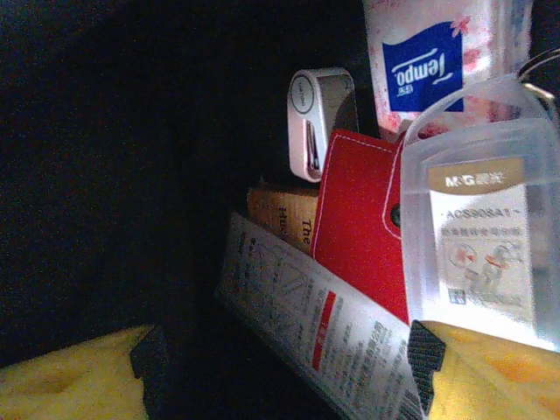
**Please report the distance between the lens and the surface at x=31, y=364.
(a) 7cm
(b) 5cm**
a

**Please report the distance between the lens and the surface at x=413, y=346.
(a) 14cm
(b) 9cm**
b

**Please report the distance between the lens and the surface at x=517, y=347.
(a) 3cm
(b) 4cm
(c) 7cm**
c

**Please report the distance between the lens and the surface at x=513, y=383.
(a) 13cm
(b) 9cm
(c) 6cm
(d) 4cm**
c

**Please report the distance between the lens and the surface at x=426, y=337.
(a) 4cm
(b) 8cm**
b

**Please report the distance between the lens and the surface at x=453, y=371.
(a) 7cm
(b) 13cm
(c) 4cm**
a

**Let me know the depth of the surface at x=419, y=355.
(a) 41cm
(b) 9cm
(c) 19cm
(d) 88cm**
b

